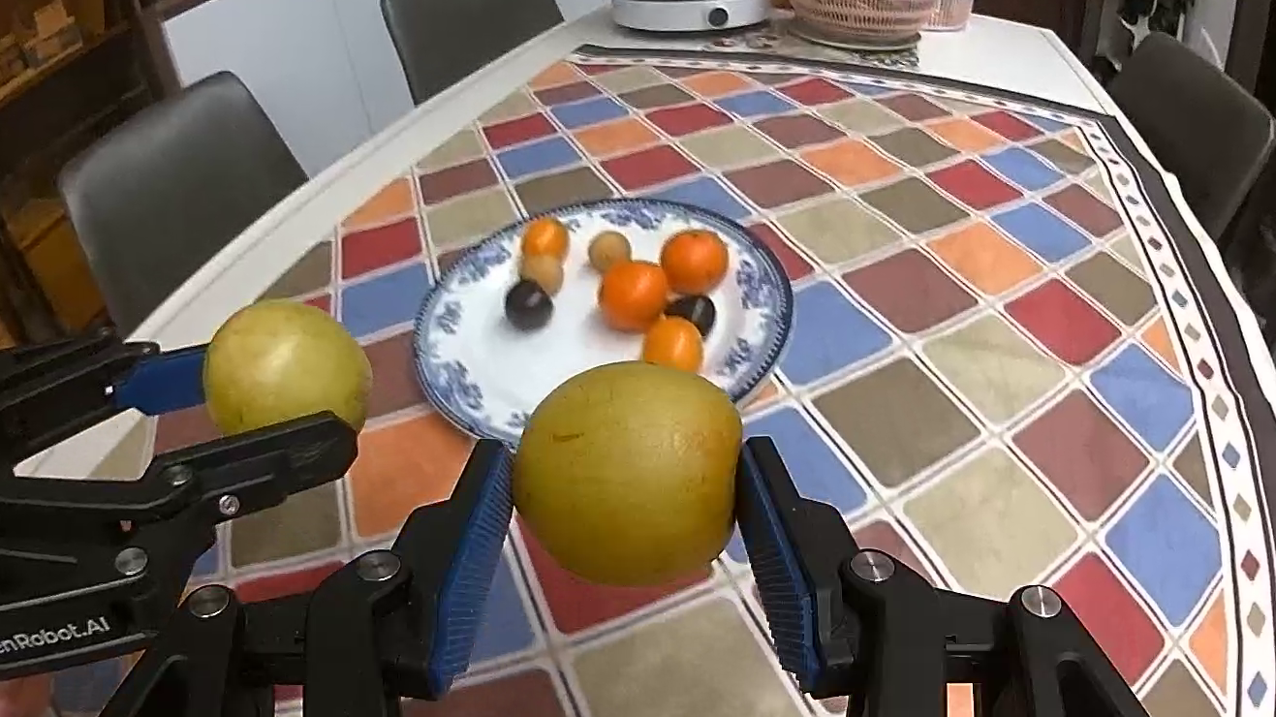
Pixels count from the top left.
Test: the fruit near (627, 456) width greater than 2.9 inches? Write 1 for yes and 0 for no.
0

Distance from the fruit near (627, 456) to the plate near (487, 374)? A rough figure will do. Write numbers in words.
Nine inches

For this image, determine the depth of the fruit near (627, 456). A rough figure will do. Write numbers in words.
Four inches

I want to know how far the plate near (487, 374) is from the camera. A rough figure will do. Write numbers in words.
Twelve inches

